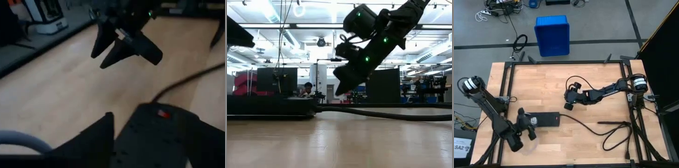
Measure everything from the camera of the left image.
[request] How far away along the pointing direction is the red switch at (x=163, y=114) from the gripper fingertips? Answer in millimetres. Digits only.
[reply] 135
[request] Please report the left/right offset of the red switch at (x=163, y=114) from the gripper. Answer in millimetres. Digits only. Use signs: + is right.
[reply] +42
